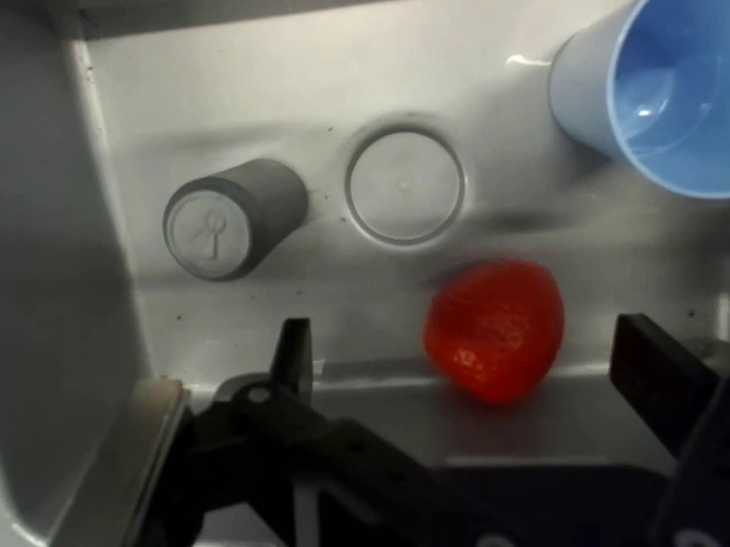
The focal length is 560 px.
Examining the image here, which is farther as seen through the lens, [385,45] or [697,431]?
[385,45]

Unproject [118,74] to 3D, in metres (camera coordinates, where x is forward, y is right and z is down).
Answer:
(0.192, -0.084, -0.068)

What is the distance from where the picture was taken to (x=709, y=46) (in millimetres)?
144

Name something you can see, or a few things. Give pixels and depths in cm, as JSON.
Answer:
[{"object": "grey cylinder", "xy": [233, 221], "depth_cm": 14.4}, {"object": "blue cup", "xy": [712, 99], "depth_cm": 14.8}, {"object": "red ball", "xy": [496, 330], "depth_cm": 17.0}, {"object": "sink", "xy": [218, 327], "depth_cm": 21.5}]

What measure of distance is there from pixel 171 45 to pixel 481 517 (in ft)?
0.583

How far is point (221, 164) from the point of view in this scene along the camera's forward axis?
19.7 cm

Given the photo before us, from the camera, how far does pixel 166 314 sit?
0.216 m

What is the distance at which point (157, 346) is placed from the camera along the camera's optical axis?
22.0cm

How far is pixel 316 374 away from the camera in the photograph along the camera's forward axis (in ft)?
0.705

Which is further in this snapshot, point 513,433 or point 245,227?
point 513,433

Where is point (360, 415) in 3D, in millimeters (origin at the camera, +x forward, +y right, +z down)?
(190, -2, 49)

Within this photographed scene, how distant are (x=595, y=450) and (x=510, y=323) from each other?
4.3 centimetres

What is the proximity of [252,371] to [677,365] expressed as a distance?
148mm

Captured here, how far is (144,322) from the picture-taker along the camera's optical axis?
0.217 metres

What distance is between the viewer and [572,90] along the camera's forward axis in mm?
144

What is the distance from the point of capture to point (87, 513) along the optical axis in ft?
0.269

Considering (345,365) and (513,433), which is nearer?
(513,433)

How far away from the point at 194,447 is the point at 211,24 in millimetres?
141
